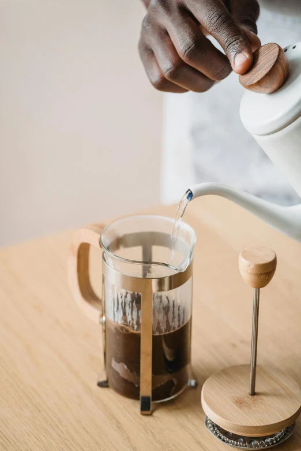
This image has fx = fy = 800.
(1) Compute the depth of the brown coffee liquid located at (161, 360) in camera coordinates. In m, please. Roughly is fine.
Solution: Somewhere near 0.77 m.
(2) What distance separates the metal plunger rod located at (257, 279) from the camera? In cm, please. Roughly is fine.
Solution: It's about 71 cm away.
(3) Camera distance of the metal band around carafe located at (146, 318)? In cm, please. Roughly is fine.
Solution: Close to 75 cm.
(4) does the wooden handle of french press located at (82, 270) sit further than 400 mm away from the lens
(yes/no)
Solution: yes
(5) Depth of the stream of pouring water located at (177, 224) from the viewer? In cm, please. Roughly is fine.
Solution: It's about 81 cm away.
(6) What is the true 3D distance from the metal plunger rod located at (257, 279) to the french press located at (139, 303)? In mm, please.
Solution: approx 124 mm
